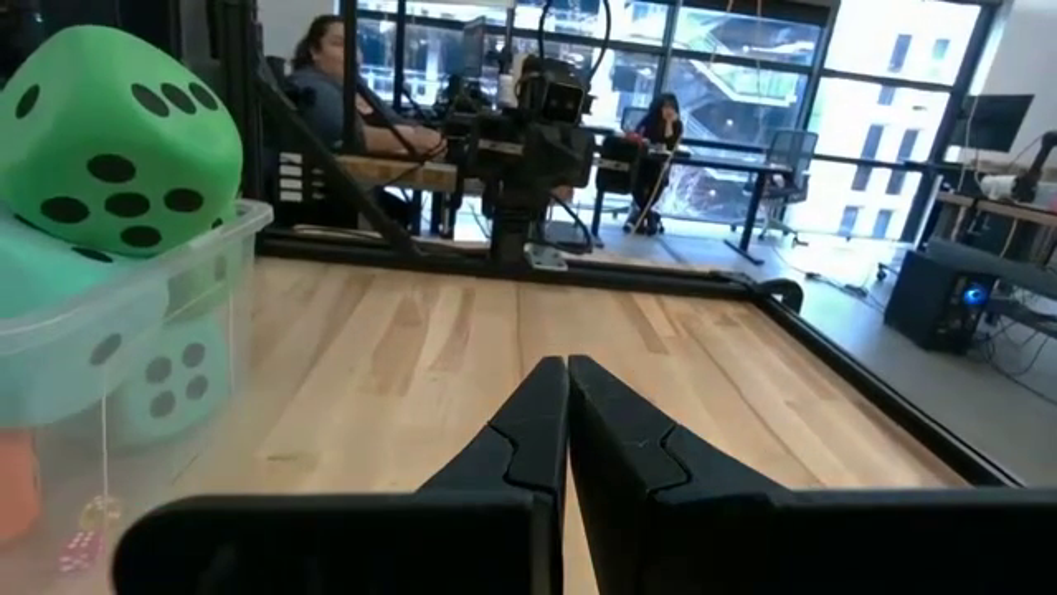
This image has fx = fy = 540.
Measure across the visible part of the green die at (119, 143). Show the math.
True size ≈ 10.3 cm
Edge pixels: (63, 238), (171, 58)
Apparent size = sqrt((171 - 63)^2 + (238 - 58)^2) = 210 px
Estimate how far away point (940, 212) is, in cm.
360.8
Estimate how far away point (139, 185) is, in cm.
24.6
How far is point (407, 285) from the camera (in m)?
0.702
